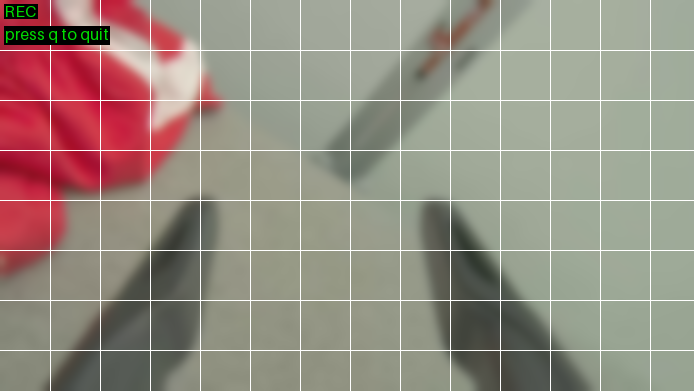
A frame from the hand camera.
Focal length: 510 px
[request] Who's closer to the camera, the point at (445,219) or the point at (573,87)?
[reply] point at (445,219)
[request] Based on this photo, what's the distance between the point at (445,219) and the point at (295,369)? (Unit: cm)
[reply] 19.6
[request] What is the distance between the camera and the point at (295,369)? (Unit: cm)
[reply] 26.9
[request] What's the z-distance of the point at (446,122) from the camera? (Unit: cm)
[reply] 77.1
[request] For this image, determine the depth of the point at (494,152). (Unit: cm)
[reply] 79.8
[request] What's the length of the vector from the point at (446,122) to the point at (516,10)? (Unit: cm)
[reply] 17.6
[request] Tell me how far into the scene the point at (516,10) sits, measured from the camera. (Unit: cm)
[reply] 68.6
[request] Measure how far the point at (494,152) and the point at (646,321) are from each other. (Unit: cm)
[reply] 50.3
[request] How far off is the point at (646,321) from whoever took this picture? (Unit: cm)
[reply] 100.7
